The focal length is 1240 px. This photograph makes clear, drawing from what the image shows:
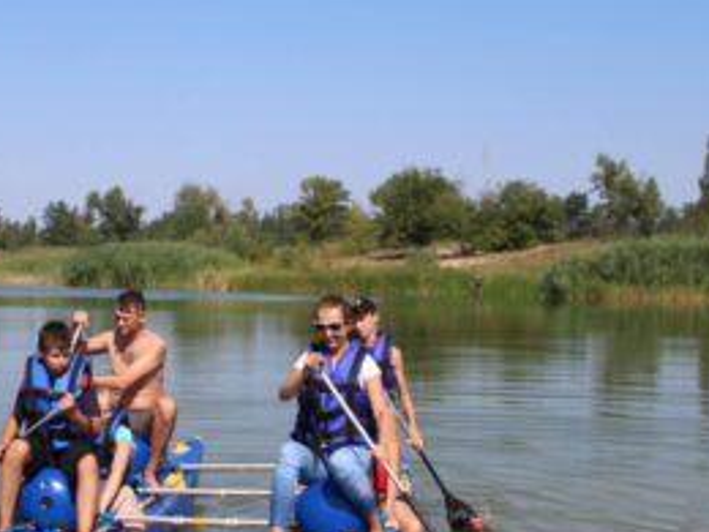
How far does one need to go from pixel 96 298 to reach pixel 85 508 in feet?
123

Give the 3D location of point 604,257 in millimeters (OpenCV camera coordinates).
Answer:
(7953, -247, 40506)

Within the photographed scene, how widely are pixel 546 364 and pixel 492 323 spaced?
10832mm

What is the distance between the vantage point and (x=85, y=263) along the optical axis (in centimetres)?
5680

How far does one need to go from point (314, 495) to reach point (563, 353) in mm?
16754

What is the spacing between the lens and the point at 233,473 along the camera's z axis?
12.3 metres

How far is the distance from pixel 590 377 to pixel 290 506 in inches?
501

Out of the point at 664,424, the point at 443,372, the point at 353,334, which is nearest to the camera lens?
the point at 353,334

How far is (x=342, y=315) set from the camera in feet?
25.6

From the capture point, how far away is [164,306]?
130 feet

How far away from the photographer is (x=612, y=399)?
1717cm

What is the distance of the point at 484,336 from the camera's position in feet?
91.4

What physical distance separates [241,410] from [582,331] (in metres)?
15.0

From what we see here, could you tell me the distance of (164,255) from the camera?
5504 cm

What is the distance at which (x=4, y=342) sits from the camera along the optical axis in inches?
1011

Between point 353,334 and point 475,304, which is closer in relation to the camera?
point 353,334

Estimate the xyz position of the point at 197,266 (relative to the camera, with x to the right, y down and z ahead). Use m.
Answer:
(-7.02, 0.02, 54.76)

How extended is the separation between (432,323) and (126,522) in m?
24.8

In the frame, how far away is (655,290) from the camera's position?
39134mm

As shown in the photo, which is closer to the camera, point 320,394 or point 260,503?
point 320,394

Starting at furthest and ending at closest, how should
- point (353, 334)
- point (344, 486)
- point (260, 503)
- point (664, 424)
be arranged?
point (664, 424)
point (260, 503)
point (353, 334)
point (344, 486)

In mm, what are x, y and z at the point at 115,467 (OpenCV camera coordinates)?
(-1614, 1367, 8242)
